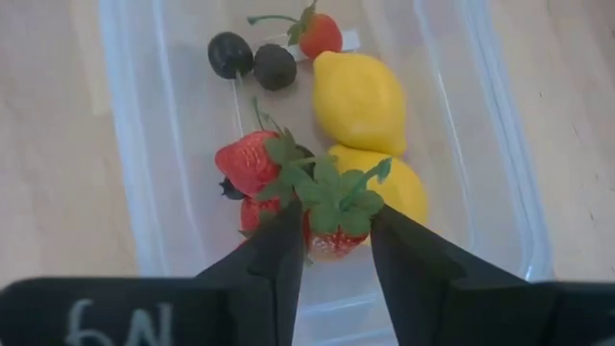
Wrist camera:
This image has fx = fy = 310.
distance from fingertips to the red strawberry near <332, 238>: 10 mm
